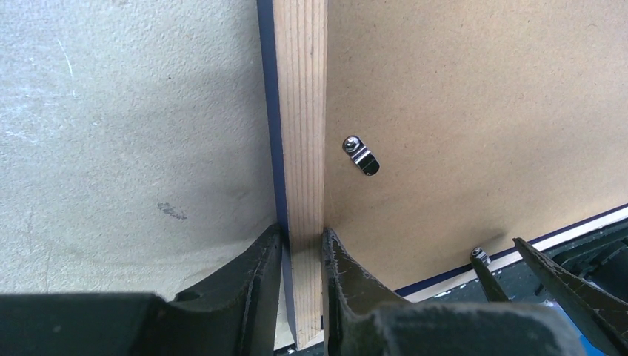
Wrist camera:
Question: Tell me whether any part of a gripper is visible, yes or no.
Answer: Yes, dark gripper fingers are visible at the bottom of the photo.

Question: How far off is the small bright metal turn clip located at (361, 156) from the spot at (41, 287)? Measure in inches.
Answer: Approx. 5.3 in

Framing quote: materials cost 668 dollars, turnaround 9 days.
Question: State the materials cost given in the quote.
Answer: 668 dollars

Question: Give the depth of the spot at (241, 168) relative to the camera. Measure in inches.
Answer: Approx. 4.9 in

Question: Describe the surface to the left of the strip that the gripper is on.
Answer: It is a pale grey, speckled surface with a few scuffs and dark marks.

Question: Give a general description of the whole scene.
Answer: Dark gripper fingers are positioned around a pale wooden strip with a dark blue side. To its right is a flat brown panel with small shiny metal fittings, and to its left is a speckled grey surface. Some dark, cluttered items show in the lower right corner.

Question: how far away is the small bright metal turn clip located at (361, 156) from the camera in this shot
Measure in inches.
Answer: Approx. 5.3 in

